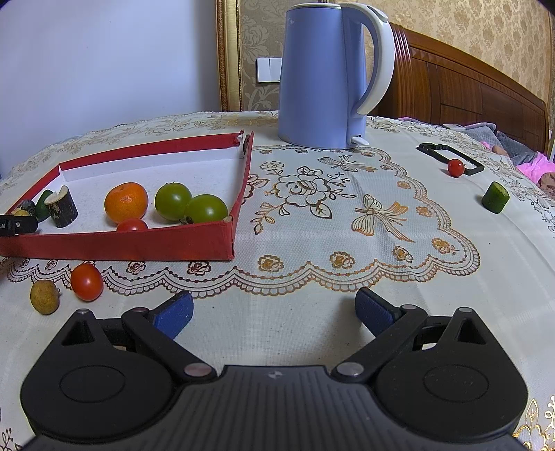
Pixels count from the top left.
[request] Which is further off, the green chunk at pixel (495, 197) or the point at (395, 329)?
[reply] green chunk at pixel (495, 197)
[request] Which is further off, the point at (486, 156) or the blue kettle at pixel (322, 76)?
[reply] point at (486, 156)
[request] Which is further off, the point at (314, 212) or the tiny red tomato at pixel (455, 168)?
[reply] tiny red tomato at pixel (455, 168)
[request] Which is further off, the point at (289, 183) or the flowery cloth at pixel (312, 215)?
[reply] point at (289, 183)
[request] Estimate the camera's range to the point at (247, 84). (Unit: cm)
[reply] 77.6
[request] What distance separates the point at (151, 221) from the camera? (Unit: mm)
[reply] 224
